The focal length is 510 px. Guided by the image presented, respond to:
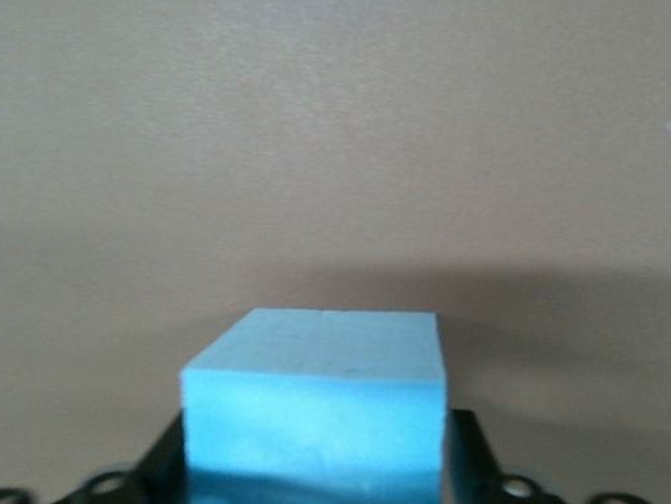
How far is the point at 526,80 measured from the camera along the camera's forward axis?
0.155 metres

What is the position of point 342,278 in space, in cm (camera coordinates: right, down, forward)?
(0.3, 0.9, 17.1)

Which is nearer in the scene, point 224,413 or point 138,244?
point 224,413

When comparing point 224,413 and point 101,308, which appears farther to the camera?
point 101,308

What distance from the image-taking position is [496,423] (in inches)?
6.69

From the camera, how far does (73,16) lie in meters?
0.172

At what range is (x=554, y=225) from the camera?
15.9 cm

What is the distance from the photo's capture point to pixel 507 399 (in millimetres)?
168

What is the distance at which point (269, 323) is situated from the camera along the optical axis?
16.5 centimetres

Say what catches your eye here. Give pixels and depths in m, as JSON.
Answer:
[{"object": "blue block", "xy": [317, 432], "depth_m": 0.123}]

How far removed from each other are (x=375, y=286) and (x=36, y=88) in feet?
0.436

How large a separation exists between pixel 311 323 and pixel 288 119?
2.63 inches

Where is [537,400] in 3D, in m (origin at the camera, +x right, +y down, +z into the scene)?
(0.068, 0.050, 0.167)

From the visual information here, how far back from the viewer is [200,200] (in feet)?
0.572

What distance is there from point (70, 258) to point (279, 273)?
0.074 meters

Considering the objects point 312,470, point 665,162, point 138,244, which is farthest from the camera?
point 138,244

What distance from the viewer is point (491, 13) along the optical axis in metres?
0.154

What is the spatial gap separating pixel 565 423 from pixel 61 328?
0.584 ft
